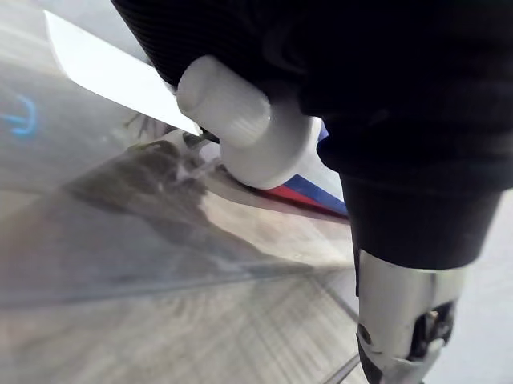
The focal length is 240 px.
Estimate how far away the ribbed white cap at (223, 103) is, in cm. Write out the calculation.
Real size ≈ 2.9 cm
Opposite edges: (182, 74), (264, 132)
Size in pixels = √((264 - 182)² + (132 - 74)²) = 100 px
Depth = focal length · real size / size in pixels = 240 · 2.9 / 100 = 7.0 cm
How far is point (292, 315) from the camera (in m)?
0.09
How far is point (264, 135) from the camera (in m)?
0.07
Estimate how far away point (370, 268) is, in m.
0.07
